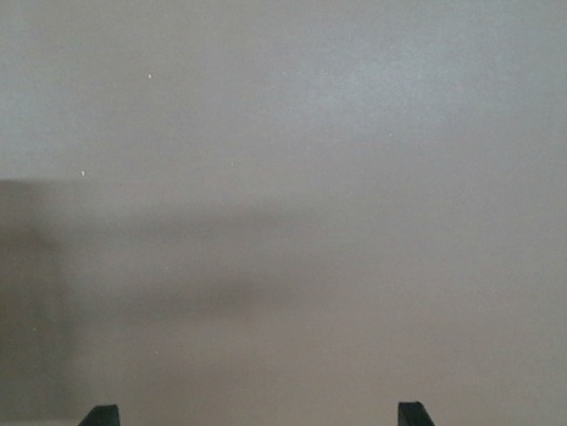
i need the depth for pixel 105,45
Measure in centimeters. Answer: It's 60.4 centimeters away.
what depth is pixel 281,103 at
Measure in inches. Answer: Approximately 23.8 inches.
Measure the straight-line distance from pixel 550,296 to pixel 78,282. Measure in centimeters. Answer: Best guess: 64.9 centimeters.
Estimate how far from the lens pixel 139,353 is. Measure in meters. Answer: Pixel 139,353 sits about 0.670 meters away.
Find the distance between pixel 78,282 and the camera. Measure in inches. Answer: 25.9 inches.
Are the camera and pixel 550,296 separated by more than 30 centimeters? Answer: yes
